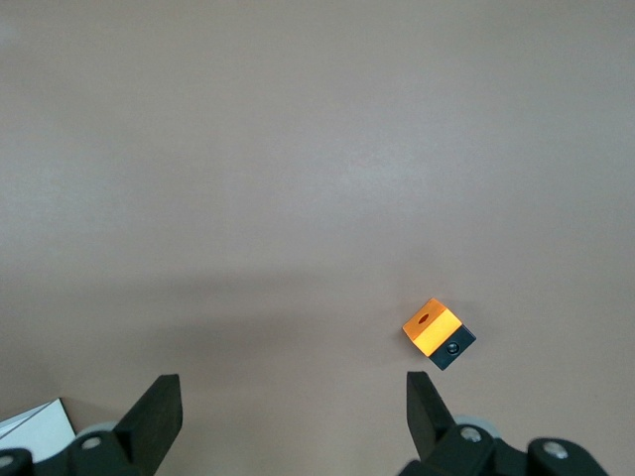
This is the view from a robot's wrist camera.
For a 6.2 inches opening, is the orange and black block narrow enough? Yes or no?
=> yes
